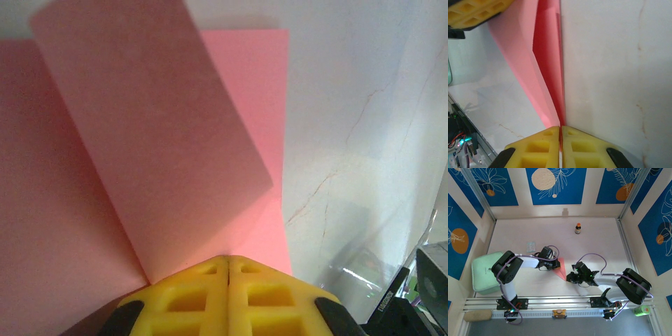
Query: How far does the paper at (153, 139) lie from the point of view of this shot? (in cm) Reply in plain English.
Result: Looks like 6.2 centimetres.
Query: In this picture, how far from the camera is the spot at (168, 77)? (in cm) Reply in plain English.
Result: About 6.1 centimetres from the camera.
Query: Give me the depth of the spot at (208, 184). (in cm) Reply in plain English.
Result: It's roughly 7.8 centimetres from the lens.
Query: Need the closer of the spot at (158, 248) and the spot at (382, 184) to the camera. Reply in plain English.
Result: The spot at (158, 248) is the nearer one.
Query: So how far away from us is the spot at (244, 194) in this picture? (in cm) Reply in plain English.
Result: 9.1 centimetres or so.
